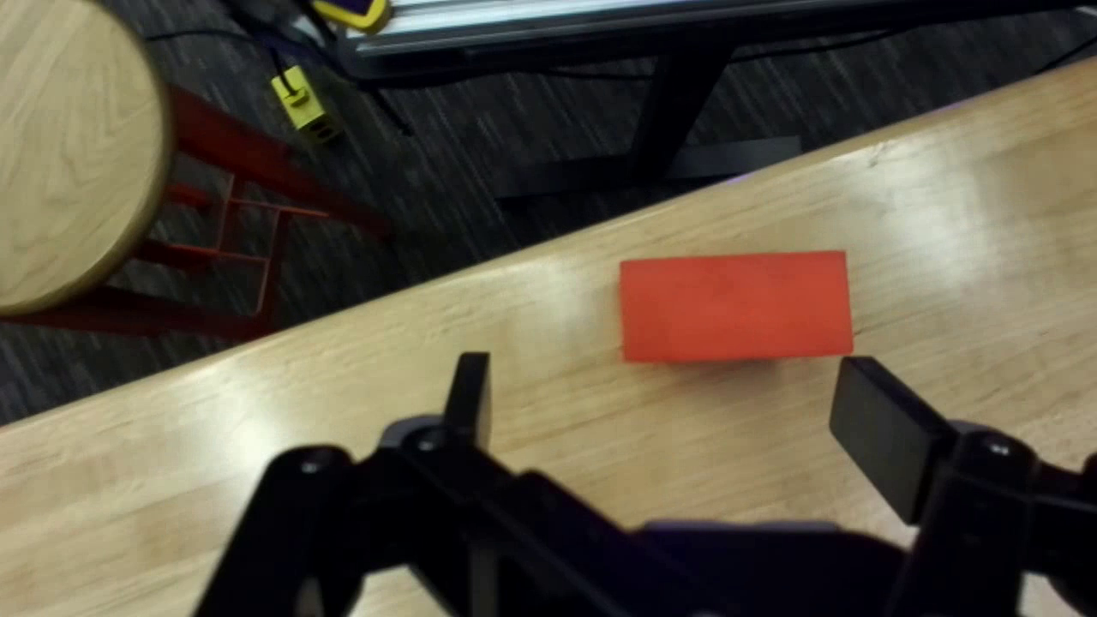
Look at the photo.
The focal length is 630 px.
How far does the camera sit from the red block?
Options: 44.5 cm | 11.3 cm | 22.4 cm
22.4 cm
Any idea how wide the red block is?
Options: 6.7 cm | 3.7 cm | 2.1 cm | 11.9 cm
3.7 cm
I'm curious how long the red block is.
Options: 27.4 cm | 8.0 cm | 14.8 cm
8.0 cm
